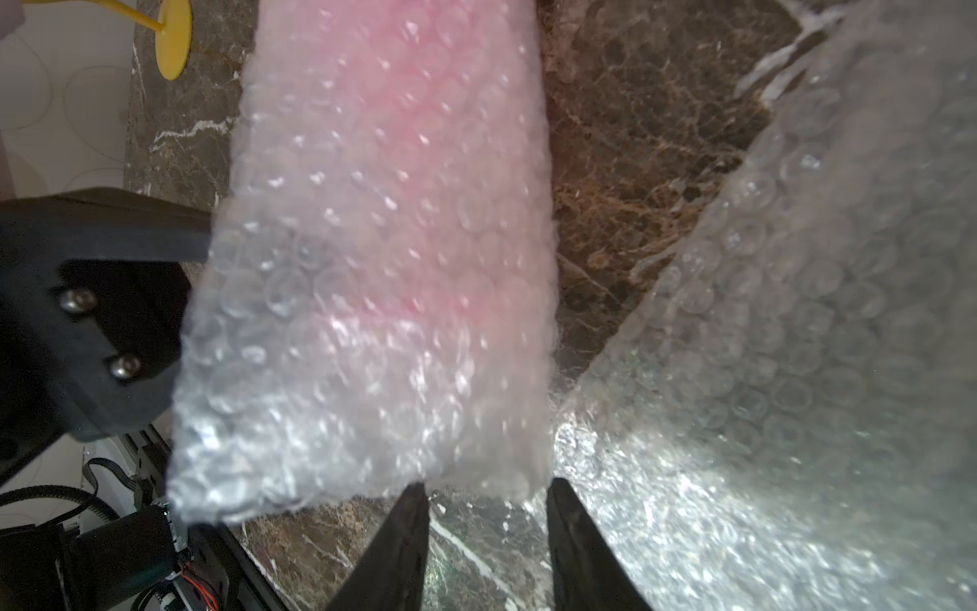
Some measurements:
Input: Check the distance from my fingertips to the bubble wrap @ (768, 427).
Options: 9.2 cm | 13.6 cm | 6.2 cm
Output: 9.2 cm
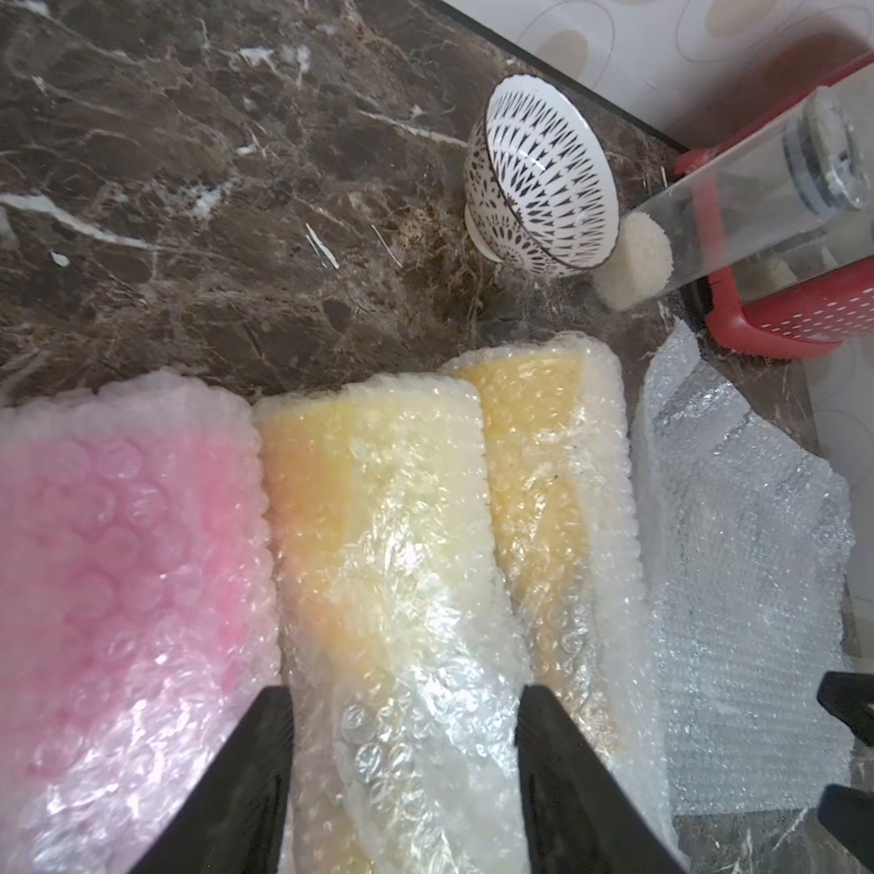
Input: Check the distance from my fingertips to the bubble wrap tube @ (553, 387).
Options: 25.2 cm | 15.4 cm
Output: 15.4 cm
